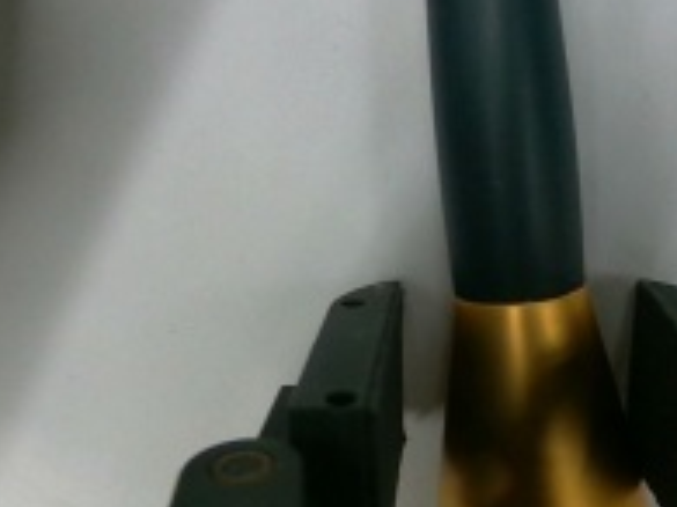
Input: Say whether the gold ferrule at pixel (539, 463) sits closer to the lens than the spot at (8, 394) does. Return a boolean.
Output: true
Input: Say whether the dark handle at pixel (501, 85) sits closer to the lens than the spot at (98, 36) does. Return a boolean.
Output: true
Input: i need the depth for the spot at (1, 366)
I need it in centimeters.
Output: 12.3 centimeters
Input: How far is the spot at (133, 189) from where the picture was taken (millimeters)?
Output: 112 millimeters
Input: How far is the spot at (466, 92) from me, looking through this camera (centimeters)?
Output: 7.9 centimeters
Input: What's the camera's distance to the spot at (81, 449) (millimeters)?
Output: 124 millimeters
